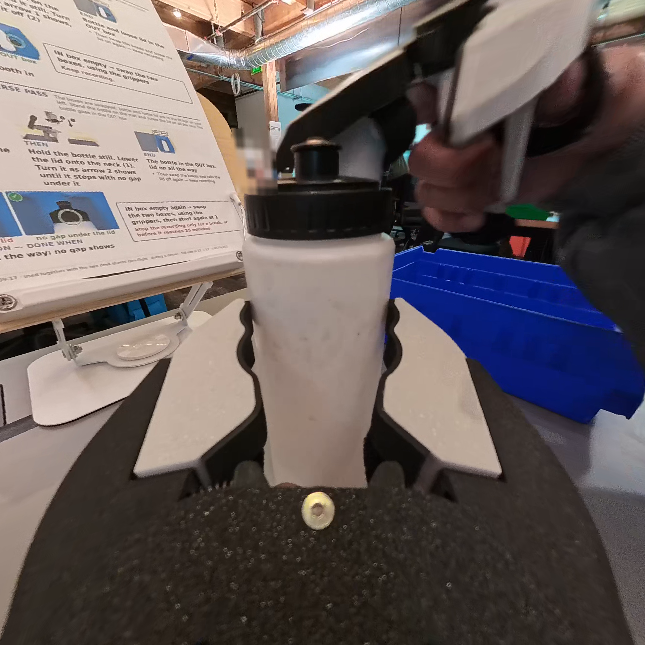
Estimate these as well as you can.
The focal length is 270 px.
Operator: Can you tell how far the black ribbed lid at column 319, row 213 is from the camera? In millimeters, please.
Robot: 94 millimeters.
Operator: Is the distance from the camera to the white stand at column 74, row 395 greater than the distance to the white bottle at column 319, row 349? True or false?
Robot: True.
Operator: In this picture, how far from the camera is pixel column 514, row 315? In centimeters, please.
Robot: 25.8 centimeters.
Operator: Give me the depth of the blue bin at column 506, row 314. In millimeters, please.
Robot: 262 millimeters.
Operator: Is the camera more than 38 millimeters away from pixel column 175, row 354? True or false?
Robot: True.
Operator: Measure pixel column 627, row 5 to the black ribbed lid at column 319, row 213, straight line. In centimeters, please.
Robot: 643.6 centimeters.
